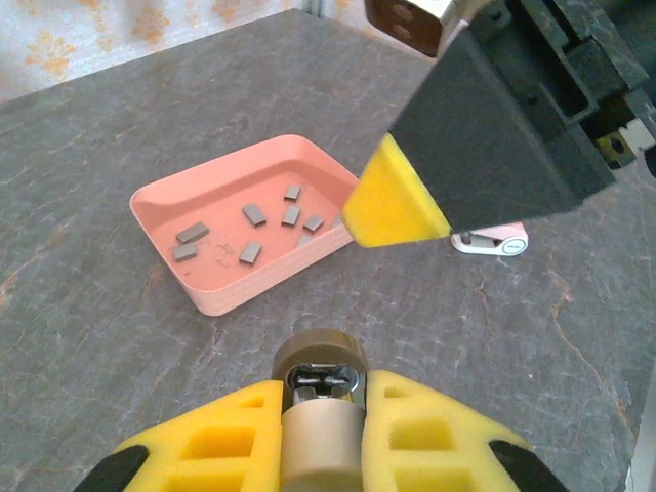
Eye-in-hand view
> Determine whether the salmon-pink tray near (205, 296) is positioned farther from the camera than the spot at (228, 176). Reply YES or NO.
NO
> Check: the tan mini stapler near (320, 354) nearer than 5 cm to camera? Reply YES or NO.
NO
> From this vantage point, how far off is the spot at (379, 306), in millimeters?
roughly 334 mm
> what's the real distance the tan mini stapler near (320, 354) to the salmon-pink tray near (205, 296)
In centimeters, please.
roughly 20.7 cm
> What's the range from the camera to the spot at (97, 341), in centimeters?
roughly 29.2 cm
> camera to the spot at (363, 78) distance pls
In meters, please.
roughly 0.601 m
